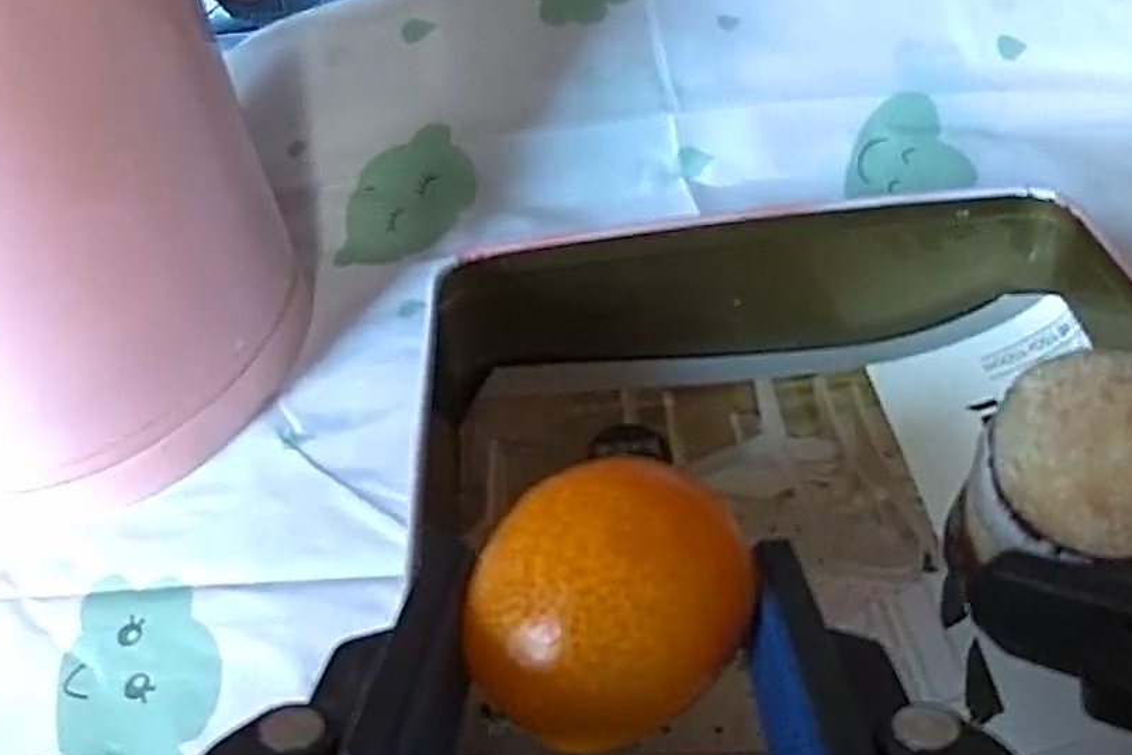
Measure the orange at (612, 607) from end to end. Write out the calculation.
Real span ≈ 3.2 cm
Endpoints: (502, 521), (708, 682)
Span in the image = √((708 - 502)² + (682 - 521)²) = 261 px
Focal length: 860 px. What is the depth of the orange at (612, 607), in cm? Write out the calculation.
Distance from the camera = focal length · real span / span in the image = 860 · 3.2 / 261 = 10.5 cm
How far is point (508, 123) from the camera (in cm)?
29.5
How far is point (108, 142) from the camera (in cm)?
17.2
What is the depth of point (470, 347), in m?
0.193
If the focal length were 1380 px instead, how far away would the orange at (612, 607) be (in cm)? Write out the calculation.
Distance from the camera = focal length · real span / span in the image = 1380 · 3.2 / 261 = 16.9 cm
